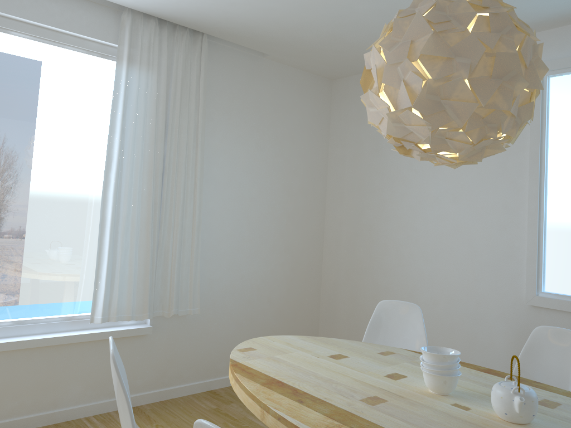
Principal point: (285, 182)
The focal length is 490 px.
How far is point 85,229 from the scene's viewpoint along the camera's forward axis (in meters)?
3.30

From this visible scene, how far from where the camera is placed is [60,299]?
3.19 metres

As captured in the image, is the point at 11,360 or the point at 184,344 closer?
the point at 11,360

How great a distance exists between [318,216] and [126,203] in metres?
1.90

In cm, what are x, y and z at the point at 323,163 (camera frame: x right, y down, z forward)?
(35, -19, 465)

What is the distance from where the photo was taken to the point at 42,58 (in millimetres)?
3137

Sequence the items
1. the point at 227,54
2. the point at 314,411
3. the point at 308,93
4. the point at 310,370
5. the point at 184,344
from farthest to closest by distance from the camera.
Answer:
the point at 308,93
the point at 227,54
the point at 184,344
the point at 310,370
the point at 314,411

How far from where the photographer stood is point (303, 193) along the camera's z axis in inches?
176

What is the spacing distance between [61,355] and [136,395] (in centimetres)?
62

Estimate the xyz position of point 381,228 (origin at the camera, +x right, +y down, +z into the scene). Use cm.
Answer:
(80, 39, 415)

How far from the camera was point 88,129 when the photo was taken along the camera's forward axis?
131 inches

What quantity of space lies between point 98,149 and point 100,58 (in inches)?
24.7

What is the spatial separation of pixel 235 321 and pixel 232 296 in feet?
0.68

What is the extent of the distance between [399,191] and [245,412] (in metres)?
2.04

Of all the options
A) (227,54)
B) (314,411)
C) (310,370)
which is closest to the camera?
(314,411)

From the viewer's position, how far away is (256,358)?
2215 millimetres

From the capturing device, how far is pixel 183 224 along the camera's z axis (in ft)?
11.8

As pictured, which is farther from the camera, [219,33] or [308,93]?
[308,93]

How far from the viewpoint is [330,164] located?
4.67 metres

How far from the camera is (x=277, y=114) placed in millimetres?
4291

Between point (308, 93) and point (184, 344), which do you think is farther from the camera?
point (308, 93)

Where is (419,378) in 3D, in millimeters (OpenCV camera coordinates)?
(559, 818, 2066)

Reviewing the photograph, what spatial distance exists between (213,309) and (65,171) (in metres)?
1.50
